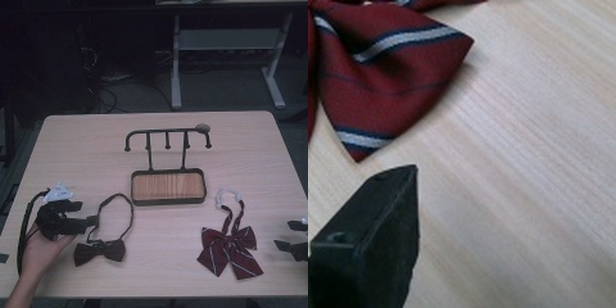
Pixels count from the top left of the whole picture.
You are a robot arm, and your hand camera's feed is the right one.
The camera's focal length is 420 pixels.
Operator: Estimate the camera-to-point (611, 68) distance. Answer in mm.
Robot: 153 mm
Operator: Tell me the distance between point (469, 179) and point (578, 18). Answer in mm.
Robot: 80 mm
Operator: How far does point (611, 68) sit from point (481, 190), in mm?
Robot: 68 mm
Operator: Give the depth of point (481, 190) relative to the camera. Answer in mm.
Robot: 138 mm
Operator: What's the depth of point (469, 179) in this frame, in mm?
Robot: 140 mm
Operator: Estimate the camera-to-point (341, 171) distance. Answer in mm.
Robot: 146 mm
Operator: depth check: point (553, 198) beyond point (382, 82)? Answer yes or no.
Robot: No
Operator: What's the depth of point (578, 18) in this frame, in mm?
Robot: 164 mm
